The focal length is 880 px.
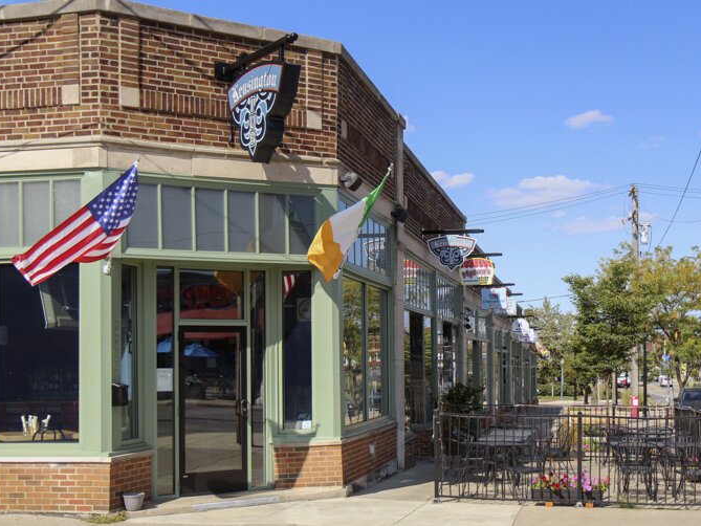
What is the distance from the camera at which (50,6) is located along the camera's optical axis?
10.4m

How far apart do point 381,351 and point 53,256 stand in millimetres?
6250

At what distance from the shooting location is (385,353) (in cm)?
1437

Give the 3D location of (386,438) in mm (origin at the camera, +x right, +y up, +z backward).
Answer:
(556, -2740, -13689)

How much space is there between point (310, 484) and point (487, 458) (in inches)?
104

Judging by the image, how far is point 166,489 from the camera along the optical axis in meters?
10.7

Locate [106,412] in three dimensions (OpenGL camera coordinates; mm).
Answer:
(-2802, -1713, -10057)

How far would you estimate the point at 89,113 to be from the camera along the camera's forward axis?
10307 millimetres

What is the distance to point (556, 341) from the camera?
2401 inches

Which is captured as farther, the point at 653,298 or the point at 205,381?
the point at 653,298

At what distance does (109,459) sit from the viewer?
9855 millimetres

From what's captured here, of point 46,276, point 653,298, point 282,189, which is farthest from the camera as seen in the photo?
point 653,298

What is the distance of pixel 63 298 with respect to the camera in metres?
10.4

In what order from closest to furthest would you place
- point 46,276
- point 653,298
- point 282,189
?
1. point 46,276
2. point 282,189
3. point 653,298

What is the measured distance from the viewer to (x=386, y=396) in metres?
14.4

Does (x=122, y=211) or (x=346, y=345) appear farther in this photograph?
(x=346, y=345)

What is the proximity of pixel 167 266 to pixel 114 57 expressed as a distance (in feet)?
8.55

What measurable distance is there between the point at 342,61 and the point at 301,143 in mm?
1444

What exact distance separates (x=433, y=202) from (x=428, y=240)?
1719 mm

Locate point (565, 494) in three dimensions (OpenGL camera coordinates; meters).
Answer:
(2.69, -2.90, -11.00)

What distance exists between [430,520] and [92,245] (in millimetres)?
4857

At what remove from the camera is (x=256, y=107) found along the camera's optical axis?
10.3 metres
